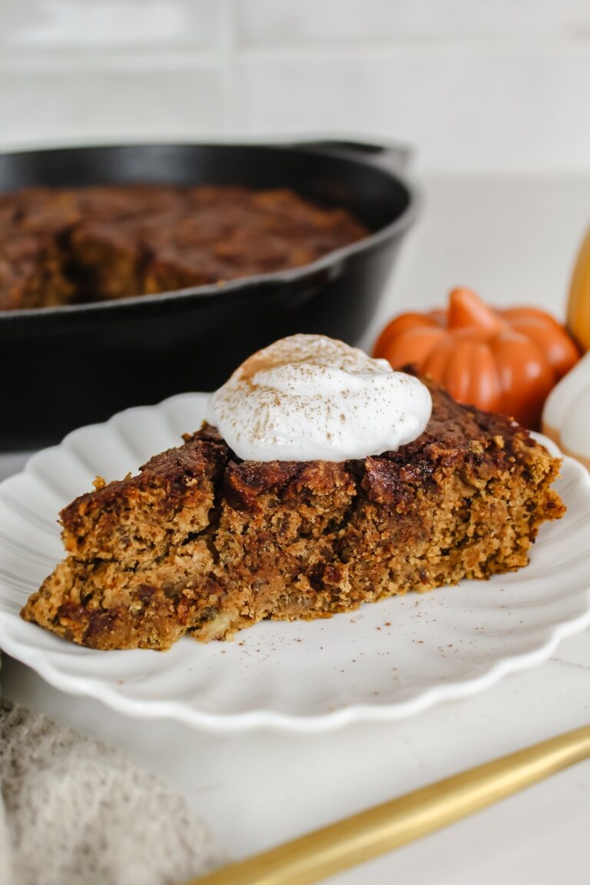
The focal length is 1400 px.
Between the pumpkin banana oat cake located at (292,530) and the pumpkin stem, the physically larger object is the pumpkin banana oat cake.
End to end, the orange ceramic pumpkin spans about 6 cm.
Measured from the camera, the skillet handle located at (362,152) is 59 cm away.
